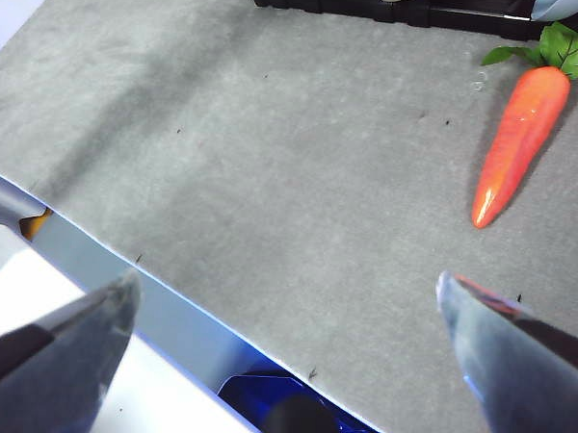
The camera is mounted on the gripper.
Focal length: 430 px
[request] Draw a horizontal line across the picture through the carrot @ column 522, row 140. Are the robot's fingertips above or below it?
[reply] below
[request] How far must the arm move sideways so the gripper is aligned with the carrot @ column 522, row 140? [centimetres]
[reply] right 18 cm
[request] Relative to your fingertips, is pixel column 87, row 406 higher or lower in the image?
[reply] lower
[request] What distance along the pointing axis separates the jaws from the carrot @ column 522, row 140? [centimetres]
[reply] about 21 cm
